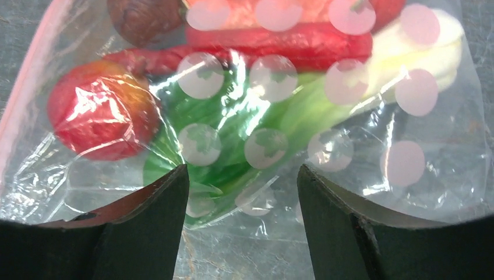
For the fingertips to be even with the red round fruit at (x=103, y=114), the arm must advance 3.4 cm.
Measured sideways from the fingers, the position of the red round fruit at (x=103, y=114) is 9.0 cm to the left.
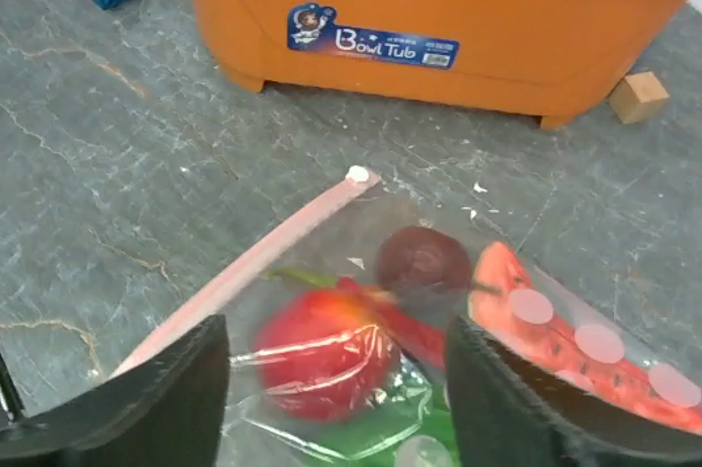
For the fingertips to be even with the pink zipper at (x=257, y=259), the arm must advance 14.1 cm.
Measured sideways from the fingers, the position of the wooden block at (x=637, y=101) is 24.8 cm to the right.
